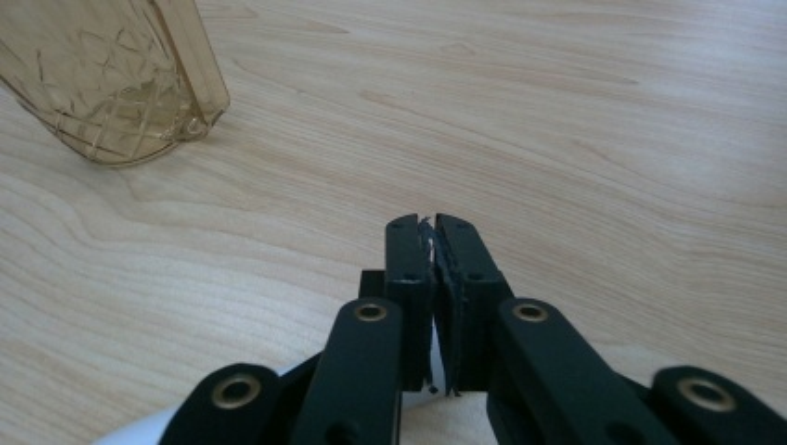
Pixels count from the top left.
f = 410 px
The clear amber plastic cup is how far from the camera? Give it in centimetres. 18
